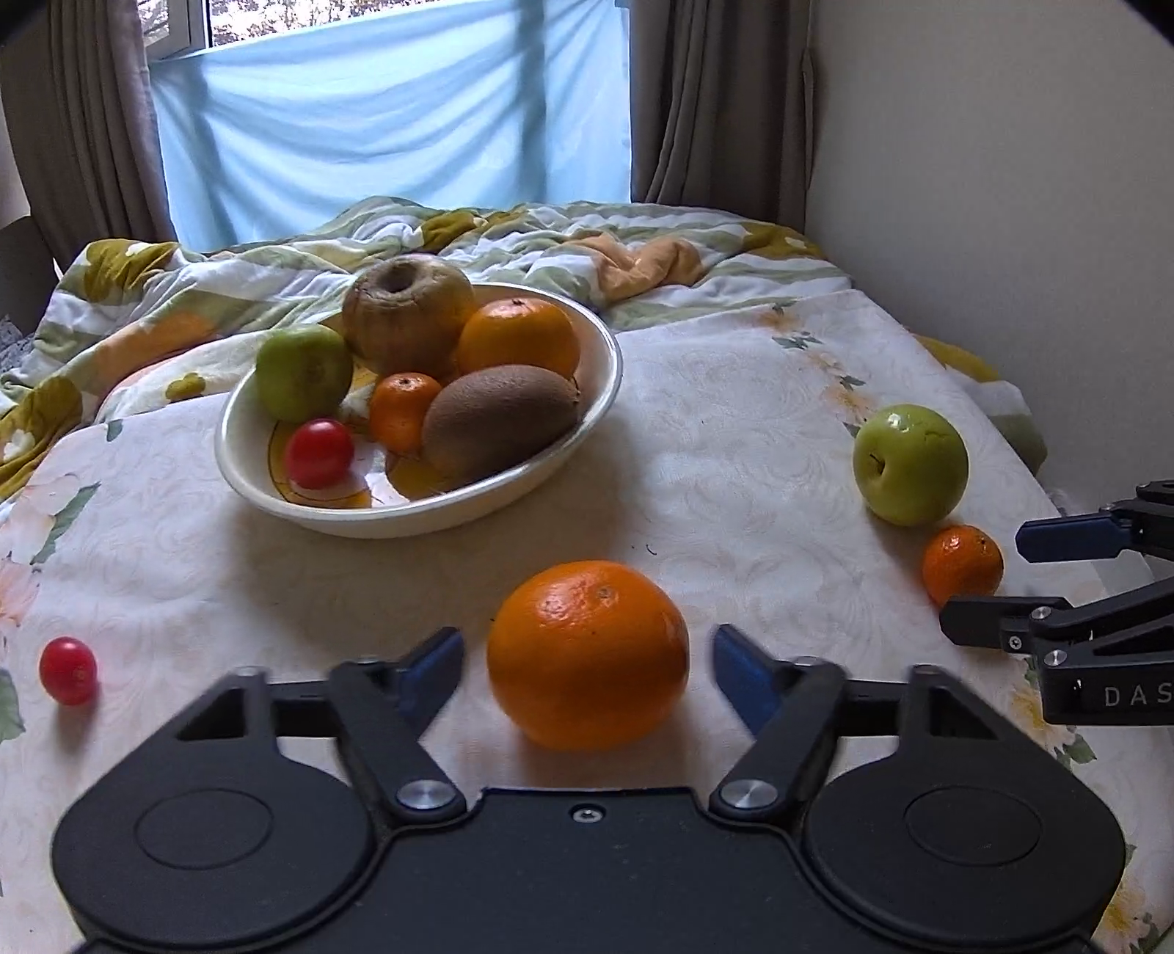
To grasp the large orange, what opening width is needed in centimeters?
5.2 centimeters.
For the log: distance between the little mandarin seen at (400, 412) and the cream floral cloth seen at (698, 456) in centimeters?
13.4 centimeters.
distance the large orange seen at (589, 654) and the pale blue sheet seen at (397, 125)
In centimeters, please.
149.2 centimeters.
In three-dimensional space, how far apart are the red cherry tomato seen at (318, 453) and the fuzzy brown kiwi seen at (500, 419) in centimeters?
8.3 centimeters.
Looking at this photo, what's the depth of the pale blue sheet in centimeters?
108.8 centimeters.
